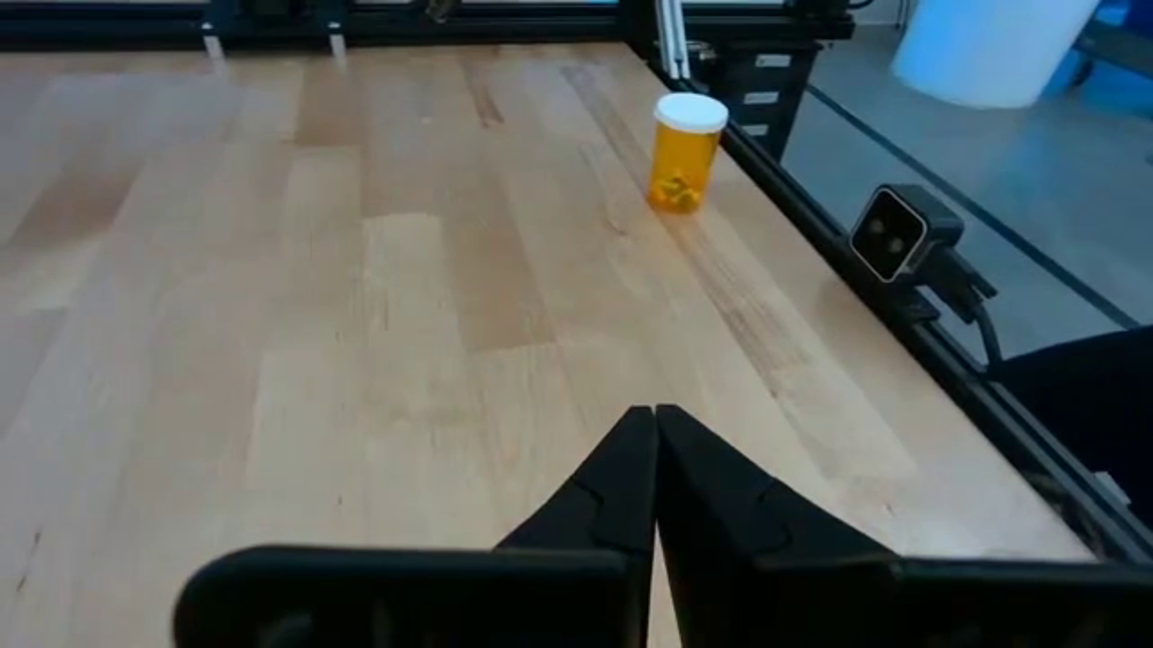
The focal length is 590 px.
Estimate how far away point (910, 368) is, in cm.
30.9
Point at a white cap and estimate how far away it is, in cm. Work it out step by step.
Position in the image: (690, 114)
Opposite edges: (654, 112), (726, 112)
Apparent size = 726 - 654 = 72 px
Real size ≈ 4.6 cm
Distance = focal length * real size / apparent size = 590 * 4.6 / 72 = 37.7 cm
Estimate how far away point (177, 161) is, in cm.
39.6
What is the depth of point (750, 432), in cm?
26.8
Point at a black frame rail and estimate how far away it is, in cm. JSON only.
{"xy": [743, 35], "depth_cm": 67.8}
